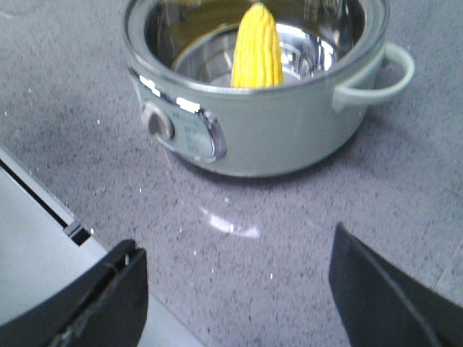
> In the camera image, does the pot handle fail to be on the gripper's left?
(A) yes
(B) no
(A) yes
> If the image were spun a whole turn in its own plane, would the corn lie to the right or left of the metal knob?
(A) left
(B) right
(B) right
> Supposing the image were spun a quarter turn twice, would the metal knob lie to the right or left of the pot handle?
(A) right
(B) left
(A) right
